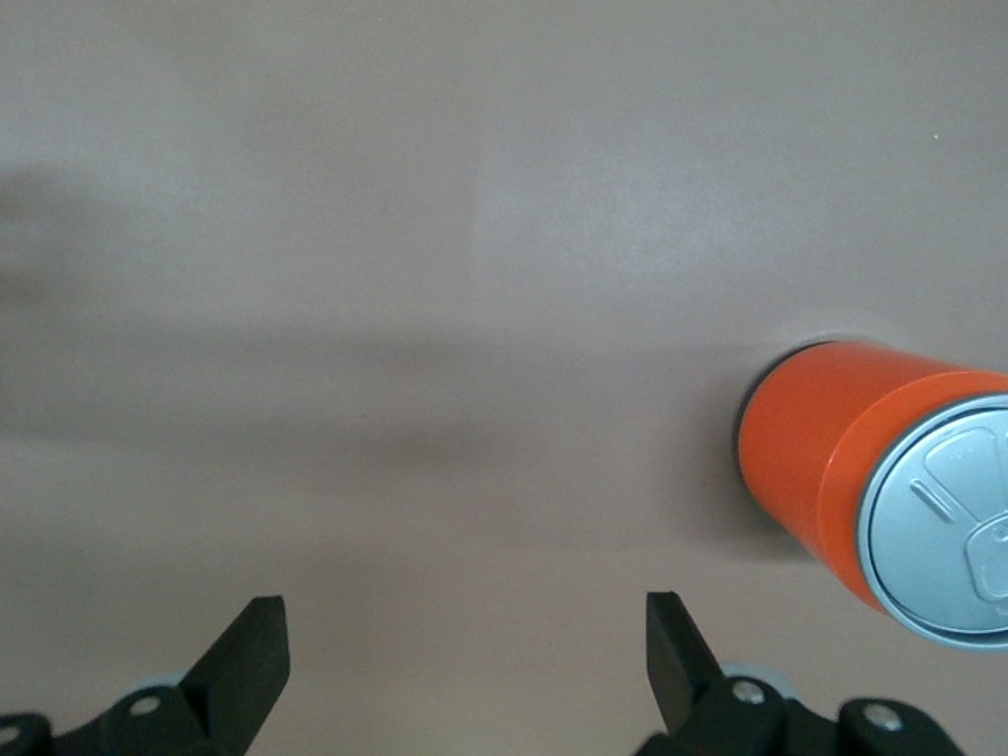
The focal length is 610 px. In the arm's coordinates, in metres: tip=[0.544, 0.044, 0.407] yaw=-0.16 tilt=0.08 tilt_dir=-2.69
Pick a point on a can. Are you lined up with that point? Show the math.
Can: at (873, 448)
Going straight down, the gripper lands at: (520, 373)
Offset right in the image ≈ 0.225 m
Offset up in the image ≈ -0.019 m
Image right, in the arm's axes = (cos(yaw), sin(yaw)) = (cos(-0.16), sin(-0.16)) = (0.987, -0.159)
Image up, in the arm's axes = (-sin(yaw), cos(yaw)) = (0.159, 0.987)
Move = offset right × image right + offset up × image up = 0.225 × (0.987, -0.159) + (-0.019) × (0.159, 0.987) = (0.219, -0.055) m
Target = tip + move = (0.544, 0.044) + (0.219, -0.055) = (0.763, -0.011) m
Distance to move = √(0.219² + (-0.055)²) = 0.226 m
Lined up (within 0.02 m)? 0.226 ≥ 0.02, so no
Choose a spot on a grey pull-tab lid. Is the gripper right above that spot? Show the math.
Grey pull-tab lid: at (933, 520)
Going straight down, the gripper lands at: (520, 373)
Offset right in the image ≈ 0.257 m
Offset up in the image ≈ -0.062 m
Image right, in the arm's axes = (cos(yaw), sin(yaw)) = (cos(-0.16), sin(-0.16)) = (0.987, -0.159)
Image up, in the arm's axes = (-sin(yaw), cos(yaw)) = (0.159, 0.987)
Move = offset right × image right + offset up × image up = 0.257 × (0.987, -0.159) + (-0.062) × (0.159, 0.987) = (0.244, -0.102) m
Target = tip + move = (0.544, 0.044) + (0.244, -0.102) = (0.788, -0.058) m
Distance to move = √(0.244² + (-0.102)²) = 0.264 m
Lined up (within 0.02 m)? 0.264 ≥ 0.02, so no
